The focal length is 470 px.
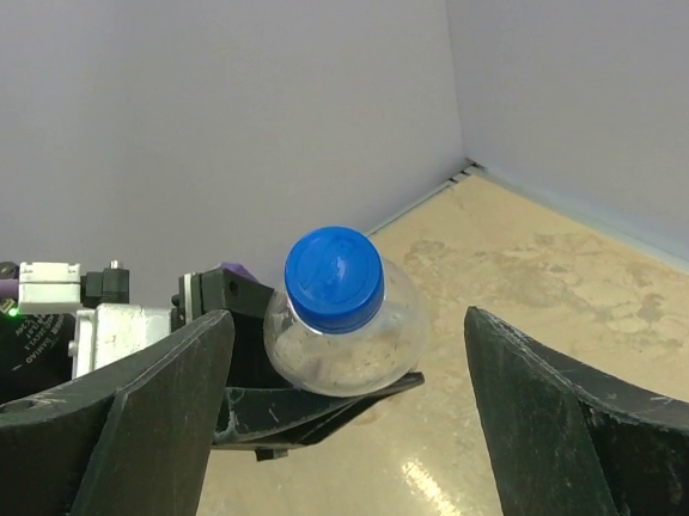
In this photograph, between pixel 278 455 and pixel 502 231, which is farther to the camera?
pixel 502 231

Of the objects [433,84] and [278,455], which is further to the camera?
[433,84]

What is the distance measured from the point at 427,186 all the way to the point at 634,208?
1.219 feet

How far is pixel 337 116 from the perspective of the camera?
75.9 centimetres

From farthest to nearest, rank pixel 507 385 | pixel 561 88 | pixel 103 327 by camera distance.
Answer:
pixel 561 88 → pixel 103 327 → pixel 507 385

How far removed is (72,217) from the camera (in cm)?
62.8

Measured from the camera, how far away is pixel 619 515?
65 millimetres

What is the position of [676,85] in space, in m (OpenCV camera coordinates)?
(0.373, -0.195, 0.520)

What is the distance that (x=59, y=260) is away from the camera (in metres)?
0.642

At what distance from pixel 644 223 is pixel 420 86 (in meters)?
0.415

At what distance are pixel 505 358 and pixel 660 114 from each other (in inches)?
23.28

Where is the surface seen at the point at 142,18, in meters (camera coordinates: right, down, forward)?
(-0.243, -0.289, 0.566)

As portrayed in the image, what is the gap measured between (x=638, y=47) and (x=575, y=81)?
9.8cm

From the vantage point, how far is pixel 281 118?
713 millimetres

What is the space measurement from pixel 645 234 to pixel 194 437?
703mm

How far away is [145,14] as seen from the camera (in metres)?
0.566

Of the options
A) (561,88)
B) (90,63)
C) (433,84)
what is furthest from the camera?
(433,84)

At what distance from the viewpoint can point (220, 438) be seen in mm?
188

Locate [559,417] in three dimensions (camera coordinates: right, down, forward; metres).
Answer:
(0.037, 0.028, 0.080)

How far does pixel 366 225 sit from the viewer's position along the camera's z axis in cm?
88.3

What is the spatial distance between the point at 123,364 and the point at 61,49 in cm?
58.6

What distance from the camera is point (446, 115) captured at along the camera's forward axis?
0.870m

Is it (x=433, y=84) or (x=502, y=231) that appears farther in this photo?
(x=433, y=84)
